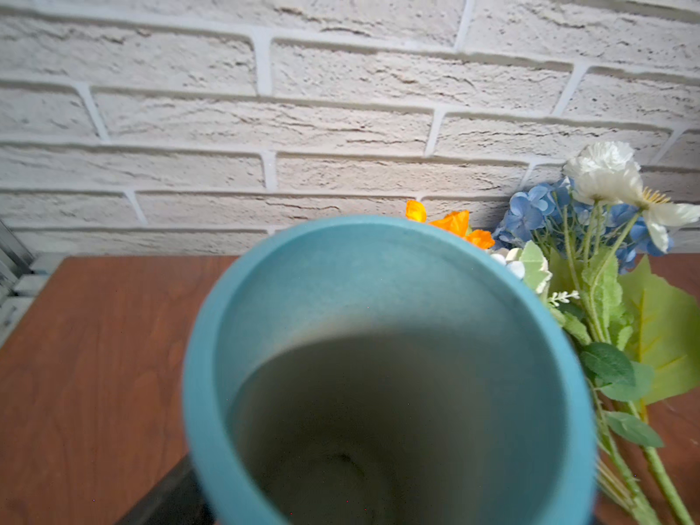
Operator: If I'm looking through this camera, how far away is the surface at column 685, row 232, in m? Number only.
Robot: 0.459
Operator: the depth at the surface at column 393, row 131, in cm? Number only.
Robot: 30.7
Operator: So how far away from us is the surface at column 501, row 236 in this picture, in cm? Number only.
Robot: 34.6
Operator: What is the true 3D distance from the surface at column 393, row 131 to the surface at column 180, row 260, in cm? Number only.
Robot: 27.1
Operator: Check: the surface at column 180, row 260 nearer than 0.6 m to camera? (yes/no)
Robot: Yes.
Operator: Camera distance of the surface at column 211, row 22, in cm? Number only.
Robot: 23.5
